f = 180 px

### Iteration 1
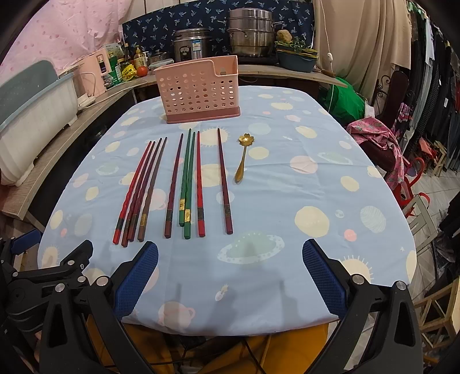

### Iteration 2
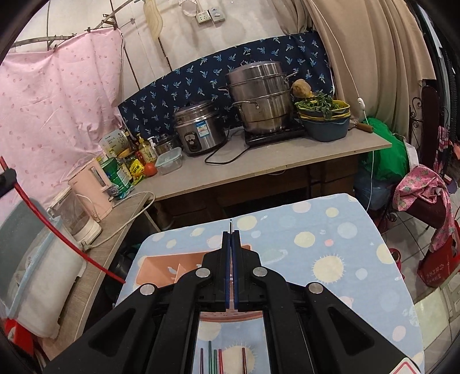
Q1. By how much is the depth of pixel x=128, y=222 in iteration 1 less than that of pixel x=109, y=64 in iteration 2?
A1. 549 millimeters

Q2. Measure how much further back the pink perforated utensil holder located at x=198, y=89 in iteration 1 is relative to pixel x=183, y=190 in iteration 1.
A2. 91 millimeters

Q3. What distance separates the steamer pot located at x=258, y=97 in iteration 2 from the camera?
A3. 651 millimeters

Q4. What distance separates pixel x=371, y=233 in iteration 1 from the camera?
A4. 185 millimeters

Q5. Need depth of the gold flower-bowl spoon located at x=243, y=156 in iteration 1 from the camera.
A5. 296 millimeters

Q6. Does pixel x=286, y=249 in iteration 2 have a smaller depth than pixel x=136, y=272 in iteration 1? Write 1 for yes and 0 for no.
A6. 0

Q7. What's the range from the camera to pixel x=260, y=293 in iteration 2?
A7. 68 millimeters

